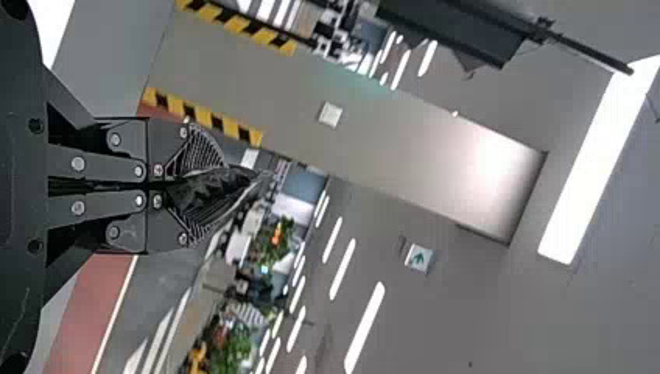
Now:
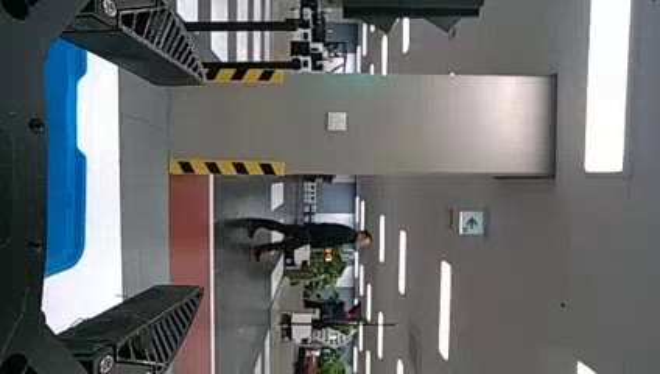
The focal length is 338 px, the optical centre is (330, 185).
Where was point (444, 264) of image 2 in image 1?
[379, 285]
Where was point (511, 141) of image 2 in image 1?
[484, 197]
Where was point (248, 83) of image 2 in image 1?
[256, 42]
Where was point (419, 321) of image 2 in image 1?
[336, 330]
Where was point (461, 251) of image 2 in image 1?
[400, 280]
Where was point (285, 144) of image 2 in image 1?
[272, 116]
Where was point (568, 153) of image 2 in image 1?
[530, 229]
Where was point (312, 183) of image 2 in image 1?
[286, 162]
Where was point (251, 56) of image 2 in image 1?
[273, 17]
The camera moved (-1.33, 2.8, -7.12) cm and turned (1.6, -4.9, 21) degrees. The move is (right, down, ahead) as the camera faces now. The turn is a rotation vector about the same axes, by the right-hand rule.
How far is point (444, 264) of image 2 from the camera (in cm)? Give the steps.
In image 1: (379, 285)
Lens distortion: small
Corrected for the turn = (379, 285) rotated by (-1.6, 4.9, -21) degrees = (444, 267)
Parallax in y = 267 - 264 = 3 px, too small to triangulate
Estimated depth ~ 443.0 cm
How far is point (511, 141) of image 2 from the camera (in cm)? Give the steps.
In image 1: (484, 197)
Lens distortion: small
Corrected for the turn = (484, 197) rotated by (-1.6, 4.9, -21) degrees = (515, 143)
Parallax in x = 515 - 511 = 4 px, too small to triangulate
Estimated depth ~ 232.1 cm
